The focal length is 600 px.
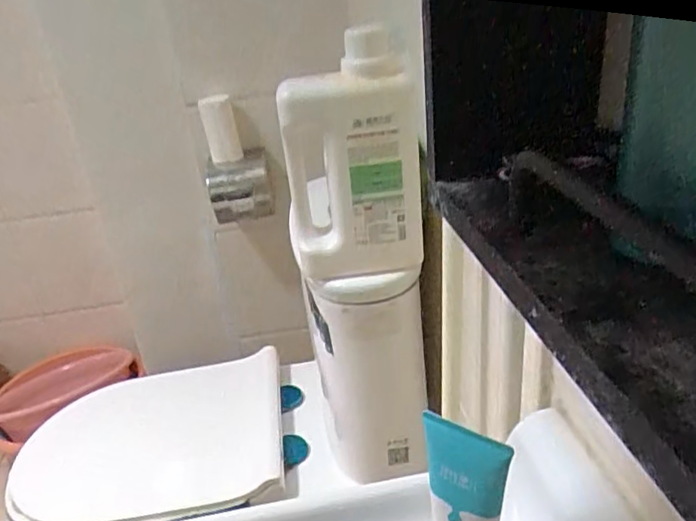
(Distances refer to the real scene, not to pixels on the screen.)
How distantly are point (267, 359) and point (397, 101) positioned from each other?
66.9cm

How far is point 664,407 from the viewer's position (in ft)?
0.592

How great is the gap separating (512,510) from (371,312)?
1.093 feet

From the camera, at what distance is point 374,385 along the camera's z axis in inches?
35.39

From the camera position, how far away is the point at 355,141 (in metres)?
0.704

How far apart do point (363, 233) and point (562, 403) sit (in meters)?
0.335

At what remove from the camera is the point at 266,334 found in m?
1.614

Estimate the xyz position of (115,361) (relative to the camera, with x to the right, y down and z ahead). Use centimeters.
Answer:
(-68.3, 29.6, 177.2)

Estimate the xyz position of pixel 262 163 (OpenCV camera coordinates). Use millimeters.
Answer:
(-183, -207, 1288)

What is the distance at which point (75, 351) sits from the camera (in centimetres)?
179.4

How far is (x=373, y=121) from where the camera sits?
2.218ft

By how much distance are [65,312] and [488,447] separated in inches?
65.85

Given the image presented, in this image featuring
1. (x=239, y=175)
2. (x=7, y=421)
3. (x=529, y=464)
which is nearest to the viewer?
(x=529, y=464)

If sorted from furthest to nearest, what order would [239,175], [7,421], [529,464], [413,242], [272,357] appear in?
[7,421] > [239,175] > [272,357] > [413,242] > [529,464]

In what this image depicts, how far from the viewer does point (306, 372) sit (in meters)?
1.252

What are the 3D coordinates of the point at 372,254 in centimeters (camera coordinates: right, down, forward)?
(3.1, -0.8, 75.4)

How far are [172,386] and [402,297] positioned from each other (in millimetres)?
624

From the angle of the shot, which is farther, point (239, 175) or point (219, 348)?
point (219, 348)

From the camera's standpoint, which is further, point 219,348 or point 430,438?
point 219,348

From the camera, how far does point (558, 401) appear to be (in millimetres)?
484

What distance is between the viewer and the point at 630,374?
19.2 cm

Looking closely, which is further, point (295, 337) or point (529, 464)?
point (295, 337)
